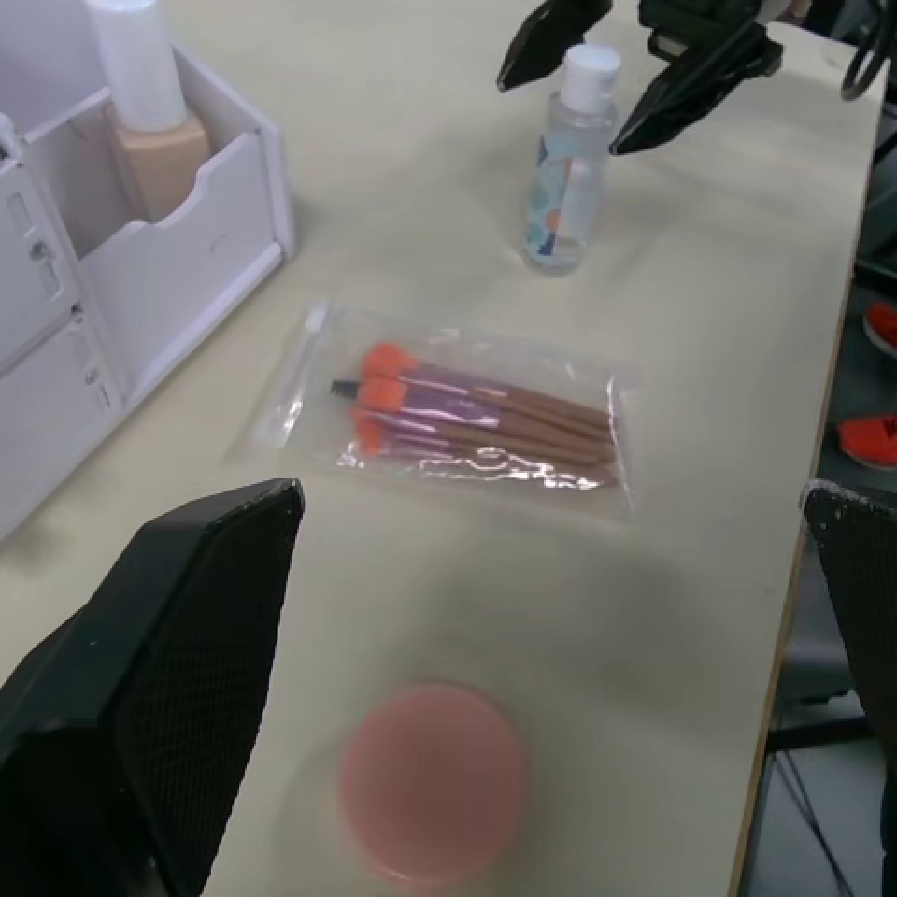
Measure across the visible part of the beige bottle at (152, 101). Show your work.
True size ≈ 2.9 cm
Endpoints: (104, 115), (182, 94)
Size in pixels = √((182 − 104)² + (115 − 94)²) = 81 px
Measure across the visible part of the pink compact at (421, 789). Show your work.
True size ≈ 5.1 cm
Endpoints: (344, 815), (523, 756)
Size in pixels = √((523 − 344)² + (815 − 756)²) = 188 px
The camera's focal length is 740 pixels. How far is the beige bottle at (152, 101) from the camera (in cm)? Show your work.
Depth = focal length × true size ÷ size in pixels = 740 × 2.9 ÷ 81 = 26.5 cm
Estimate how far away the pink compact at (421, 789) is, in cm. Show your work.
Depth = focal length × true size ÷ size in pixels = 740 × 5.1 ÷ 188 = 20.1 cm
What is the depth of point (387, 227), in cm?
37.9
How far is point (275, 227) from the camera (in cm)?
32.9
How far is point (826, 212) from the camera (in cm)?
42.3
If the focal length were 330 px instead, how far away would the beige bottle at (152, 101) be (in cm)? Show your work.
Depth = focal length × true size ÷ size in pixels = 330 × 2.9 ÷ 81 = 11.8 cm
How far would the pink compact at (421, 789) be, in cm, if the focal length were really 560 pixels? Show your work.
Depth = focal length × true size ÷ size in pixels = 560 × 5.1 ÷ 188 = 15.2 cm
